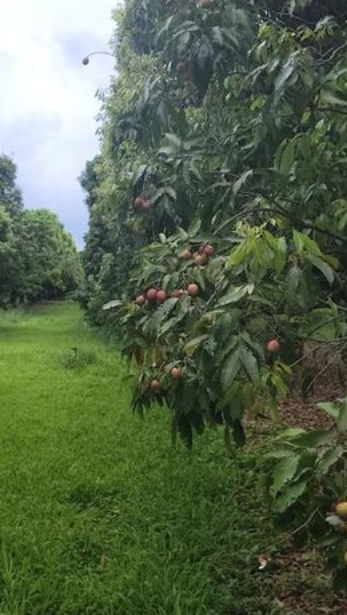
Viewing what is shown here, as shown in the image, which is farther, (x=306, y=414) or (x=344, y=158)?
(x=306, y=414)

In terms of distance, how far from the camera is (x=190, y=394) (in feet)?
7.03

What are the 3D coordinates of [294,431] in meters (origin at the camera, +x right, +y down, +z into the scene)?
(0.32, 0.33, 1.74)

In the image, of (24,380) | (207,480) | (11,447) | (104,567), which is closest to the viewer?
(104,567)

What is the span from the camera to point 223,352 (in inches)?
77.7

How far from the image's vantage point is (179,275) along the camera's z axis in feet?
7.97

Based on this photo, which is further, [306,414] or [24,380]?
[24,380]

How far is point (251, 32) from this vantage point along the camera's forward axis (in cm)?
389

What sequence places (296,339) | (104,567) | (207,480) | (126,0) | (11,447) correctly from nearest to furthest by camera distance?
1. (296,339)
2. (104,567)
3. (207,480)
4. (11,447)
5. (126,0)

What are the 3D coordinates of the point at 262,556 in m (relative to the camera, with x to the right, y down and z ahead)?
(0.50, 1.42, 3.71)

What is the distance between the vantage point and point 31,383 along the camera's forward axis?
8.92m

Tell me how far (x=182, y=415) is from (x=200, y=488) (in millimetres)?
2498

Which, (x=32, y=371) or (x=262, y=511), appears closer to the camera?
(x=262, y=511)

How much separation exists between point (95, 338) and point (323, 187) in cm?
1266

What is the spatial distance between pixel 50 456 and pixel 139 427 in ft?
3.80

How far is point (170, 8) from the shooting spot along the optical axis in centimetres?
544

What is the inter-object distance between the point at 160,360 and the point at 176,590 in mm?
1488

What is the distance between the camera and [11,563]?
3.57 meters

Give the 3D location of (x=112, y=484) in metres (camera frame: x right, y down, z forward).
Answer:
(-0.44, 1.29, 4.79)

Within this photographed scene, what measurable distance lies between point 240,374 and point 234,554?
2095 mm

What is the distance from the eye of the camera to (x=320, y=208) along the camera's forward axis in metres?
3.23

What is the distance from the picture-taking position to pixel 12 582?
3.36m

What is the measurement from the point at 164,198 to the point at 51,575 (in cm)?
206
